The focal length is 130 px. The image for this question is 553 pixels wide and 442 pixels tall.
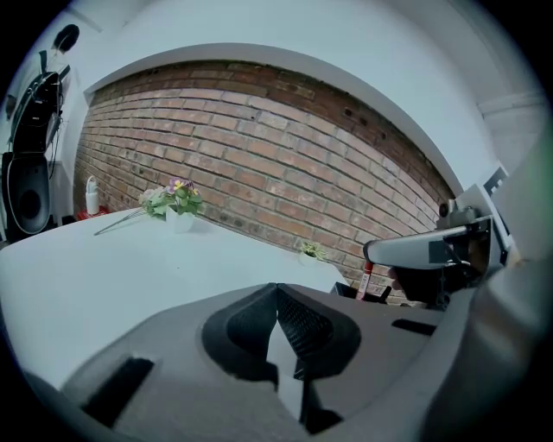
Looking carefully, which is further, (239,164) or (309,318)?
(239,164)

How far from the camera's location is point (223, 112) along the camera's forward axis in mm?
408

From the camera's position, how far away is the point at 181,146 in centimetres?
43.1

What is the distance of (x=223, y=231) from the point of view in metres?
0.465

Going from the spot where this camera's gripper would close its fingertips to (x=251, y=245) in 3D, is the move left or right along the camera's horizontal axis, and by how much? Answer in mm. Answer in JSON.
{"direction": "left", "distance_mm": 95}

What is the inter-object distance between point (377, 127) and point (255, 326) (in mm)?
742

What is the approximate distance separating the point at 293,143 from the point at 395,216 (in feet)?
1.873

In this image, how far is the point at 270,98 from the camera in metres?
0.398

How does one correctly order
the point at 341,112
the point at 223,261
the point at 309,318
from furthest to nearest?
the point at 341,112, the point at 223,261, the point at 309,318

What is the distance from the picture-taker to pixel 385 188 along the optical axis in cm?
46.6

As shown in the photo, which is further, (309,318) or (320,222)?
(320,222)

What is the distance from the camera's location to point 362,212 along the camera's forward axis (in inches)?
19.23

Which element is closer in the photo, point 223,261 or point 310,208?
point 223,261

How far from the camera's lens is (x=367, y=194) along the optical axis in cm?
47.3

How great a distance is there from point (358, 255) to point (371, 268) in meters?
0.504

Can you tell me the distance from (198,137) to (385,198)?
0.837m

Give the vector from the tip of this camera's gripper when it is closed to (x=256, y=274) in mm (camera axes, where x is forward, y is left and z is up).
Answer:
(193, 56, -82)

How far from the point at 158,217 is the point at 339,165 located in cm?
67.0

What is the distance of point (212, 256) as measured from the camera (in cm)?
30.4

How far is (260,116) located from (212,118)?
0.633ft

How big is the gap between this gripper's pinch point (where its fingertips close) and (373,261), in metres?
0.094

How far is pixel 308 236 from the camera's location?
50.7 cm

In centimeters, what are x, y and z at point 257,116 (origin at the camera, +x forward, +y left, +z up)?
(41.4, 6.7, 39.3)

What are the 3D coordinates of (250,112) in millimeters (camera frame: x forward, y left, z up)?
(410, 98, 410)

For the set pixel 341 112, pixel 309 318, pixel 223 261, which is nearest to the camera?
pixel 309 318

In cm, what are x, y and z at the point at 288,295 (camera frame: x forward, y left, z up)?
(9.0, -0.9, -5.7)

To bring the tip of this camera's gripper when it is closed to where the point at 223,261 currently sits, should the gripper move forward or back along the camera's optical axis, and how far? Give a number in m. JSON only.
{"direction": "forward", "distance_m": 0.194}
